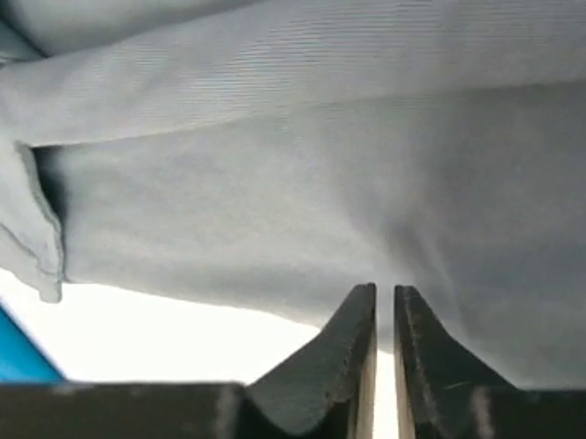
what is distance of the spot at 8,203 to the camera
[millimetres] That's 245 mm.
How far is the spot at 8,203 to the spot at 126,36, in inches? 4.3 in or so.
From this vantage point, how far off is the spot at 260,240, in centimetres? 17.2 cm, roughly.
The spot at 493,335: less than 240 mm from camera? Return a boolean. True
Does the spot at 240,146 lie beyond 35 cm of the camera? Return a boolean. False
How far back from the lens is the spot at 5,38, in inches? The depth is 7.7 in.
